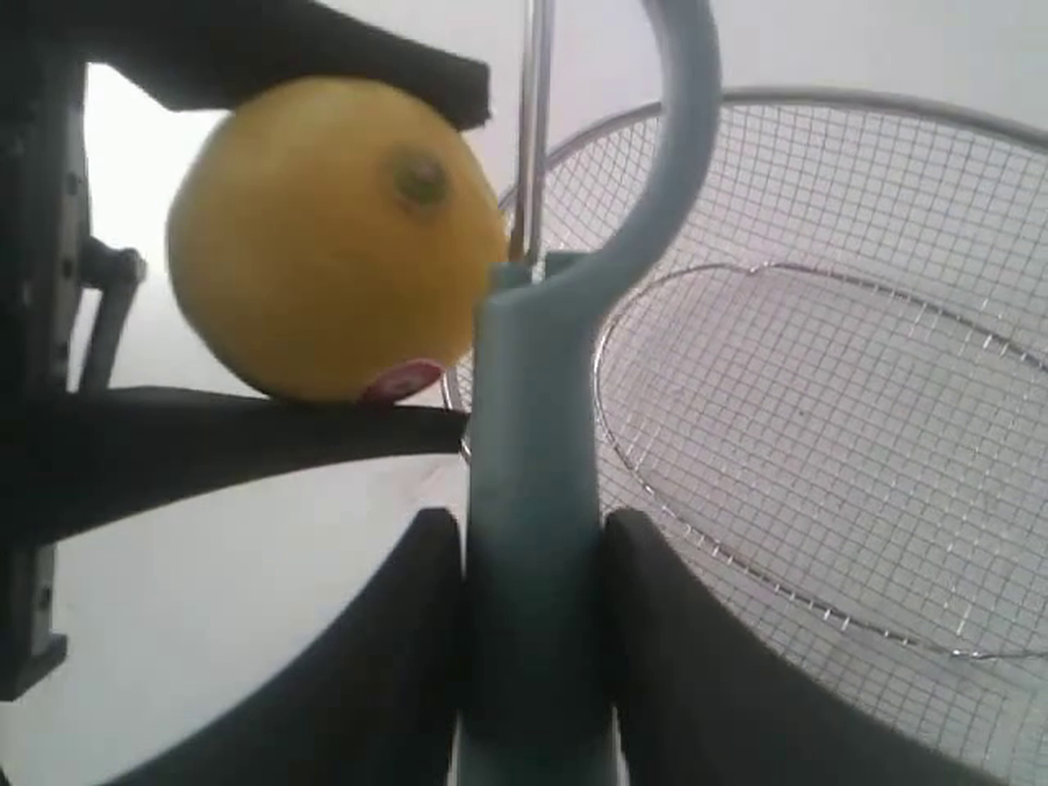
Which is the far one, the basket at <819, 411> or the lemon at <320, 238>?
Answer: basket
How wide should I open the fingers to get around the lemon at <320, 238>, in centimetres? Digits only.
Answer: 5.6
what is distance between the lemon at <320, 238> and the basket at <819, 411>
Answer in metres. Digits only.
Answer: 0.260
